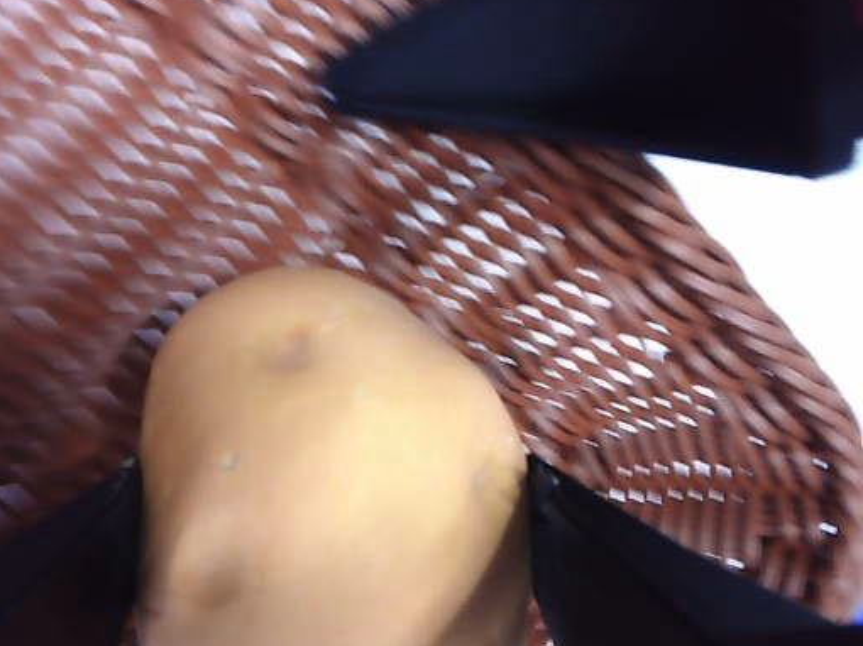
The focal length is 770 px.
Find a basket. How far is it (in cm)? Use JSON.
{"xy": [56, 129], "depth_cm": 16.2}
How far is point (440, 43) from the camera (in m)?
0.15
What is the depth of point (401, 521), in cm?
10.7
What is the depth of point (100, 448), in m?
0.17
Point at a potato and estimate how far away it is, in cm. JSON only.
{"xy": [334, 459], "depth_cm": 10.7}
